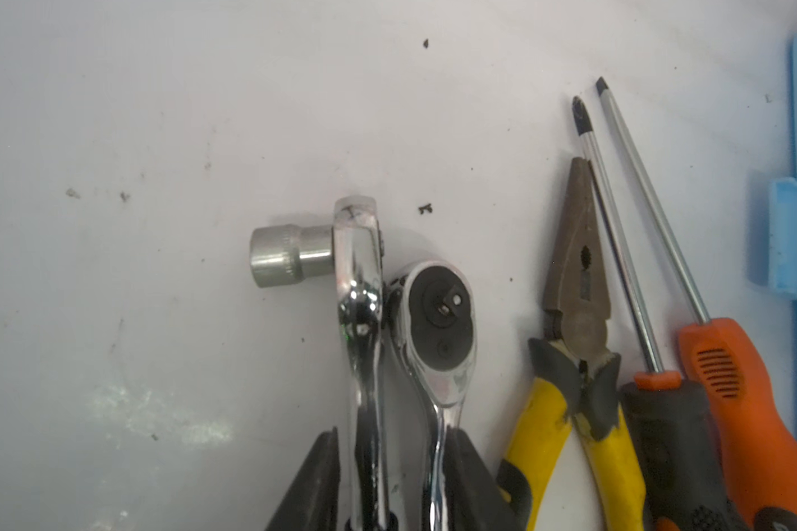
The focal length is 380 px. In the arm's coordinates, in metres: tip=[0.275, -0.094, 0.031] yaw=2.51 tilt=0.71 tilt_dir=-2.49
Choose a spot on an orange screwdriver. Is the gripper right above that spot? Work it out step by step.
Orange screwdriver: pixel (782, 492)
Spot straight below the gripper: (387, 452)
Offset right in the image ≈ 0.133 m
Offset up in the image ≈ -0.021 m
Image right, in the arm's axes = (cos(yaw), sin(yaw)) = (cos(2.51), sin(2.51)) = (-0.807, 0.590)
Image up, in the arm's axes = (-sin(yaw), cos(yaw)) = (-0.590, -0.807)
Move = offset right * image right + offset up * image up = 0.133 * (-0.807, 0.590) + (-0.021) * (-0.590, -0.807) = (-0.095, 0.095) m
Goal = tip + move = (0.275, -0.094) + (-0.095, 0.095) = (0.180, 0.001) m
Length of the move = sqrt((-0.095)^2 + 0.095^2) = 0.134 m
Lined up (within 0.02 m)? 0.134 >= 0.02, so no
